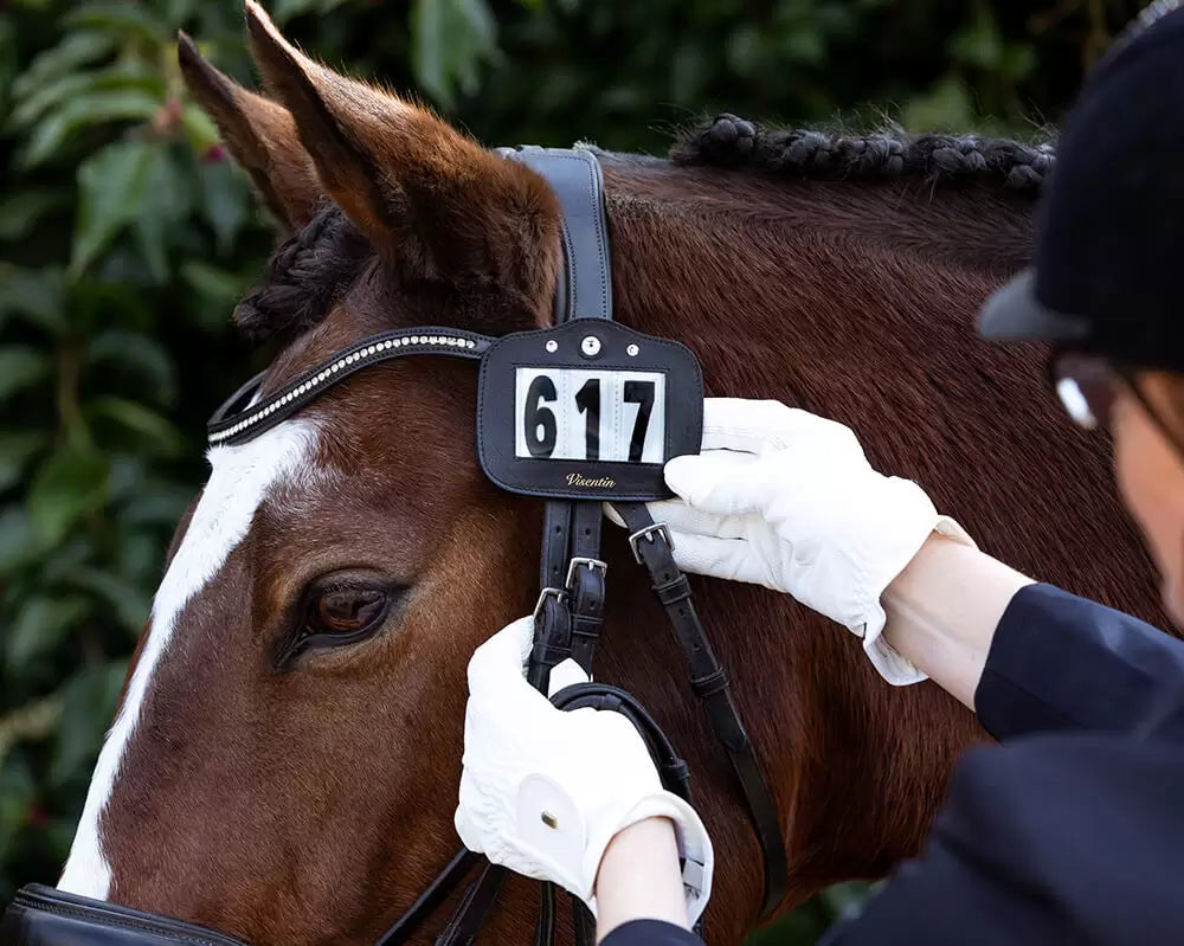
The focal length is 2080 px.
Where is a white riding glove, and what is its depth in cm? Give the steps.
Pixel: (798, 516)
Edges: (675, 457), (924, 675)
Span in pixels = sqrt((924 - 675)^2 + (675 - 457)^2) = 331 px
Actual span: about 15.9 cm
Distance from the camera = focal length * actual span / span in pixels = 2080 * 15.9 / 331 = 99.9 cm
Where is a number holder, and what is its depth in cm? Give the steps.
Pixel: (581, 411)
Edges: (477, 416), (702, 406)
Span in pixels = sqrt((702 - 477)^2 + (416 - 406)^2) = 225 px
Actual span: about 11.1 cm
Distance from the camera = focal length * actual span / span in pixels = 2080 * 11.1 / 225 = 102.6 cm
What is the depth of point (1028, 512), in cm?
107.6
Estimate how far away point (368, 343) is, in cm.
102.8
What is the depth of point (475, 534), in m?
1.014
